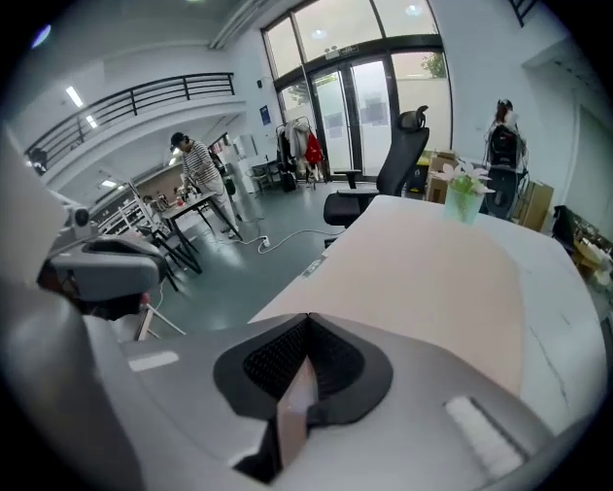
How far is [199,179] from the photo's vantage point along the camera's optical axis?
1491mm

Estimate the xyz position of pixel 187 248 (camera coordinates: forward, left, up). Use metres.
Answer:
(1.451, 1.395, -0.043)

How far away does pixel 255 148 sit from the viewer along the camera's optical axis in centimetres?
352.5

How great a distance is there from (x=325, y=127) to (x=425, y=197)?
7.740ft

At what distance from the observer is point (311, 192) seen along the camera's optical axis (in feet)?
9.415

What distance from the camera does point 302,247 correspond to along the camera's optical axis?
1540 millimetres

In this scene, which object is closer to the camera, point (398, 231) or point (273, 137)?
point (398, 231)

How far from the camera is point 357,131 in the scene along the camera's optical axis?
89.59 inches

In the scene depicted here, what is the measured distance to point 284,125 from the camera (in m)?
2.693

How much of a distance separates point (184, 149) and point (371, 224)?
208.9cm

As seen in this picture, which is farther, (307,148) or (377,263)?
(307,148)

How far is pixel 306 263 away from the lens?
4.407ft

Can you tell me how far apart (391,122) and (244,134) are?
3780 mm

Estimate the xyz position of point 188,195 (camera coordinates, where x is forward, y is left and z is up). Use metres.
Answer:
(1.548, 1.536, 0.635)

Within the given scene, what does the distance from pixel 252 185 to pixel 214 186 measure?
2.435 m

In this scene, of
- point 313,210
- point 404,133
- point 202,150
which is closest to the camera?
point 404,133

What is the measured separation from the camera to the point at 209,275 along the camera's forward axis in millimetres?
1471

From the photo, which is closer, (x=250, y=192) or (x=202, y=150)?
(x=202, y=150)

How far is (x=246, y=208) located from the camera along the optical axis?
114.12 inches

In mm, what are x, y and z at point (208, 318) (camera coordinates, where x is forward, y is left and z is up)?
(1041, 834, -624)

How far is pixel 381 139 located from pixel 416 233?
2914 mm

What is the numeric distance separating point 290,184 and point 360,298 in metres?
3.416

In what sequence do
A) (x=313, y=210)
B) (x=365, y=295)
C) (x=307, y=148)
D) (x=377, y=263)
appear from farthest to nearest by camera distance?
(x=307, y=148)
(x=313, y=210)
(x=377, y=263)
(x=365, y=295)
